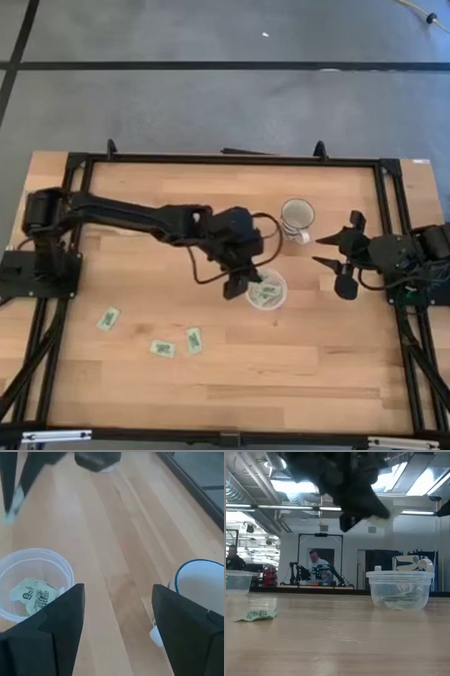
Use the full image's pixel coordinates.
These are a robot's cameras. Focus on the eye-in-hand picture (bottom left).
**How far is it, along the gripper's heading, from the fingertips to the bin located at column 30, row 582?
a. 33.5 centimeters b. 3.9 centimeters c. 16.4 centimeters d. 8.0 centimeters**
c. 16.4 centimeters

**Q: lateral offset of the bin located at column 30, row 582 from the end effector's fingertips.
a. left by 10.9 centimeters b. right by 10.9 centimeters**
a. left by 10.9 centimeters

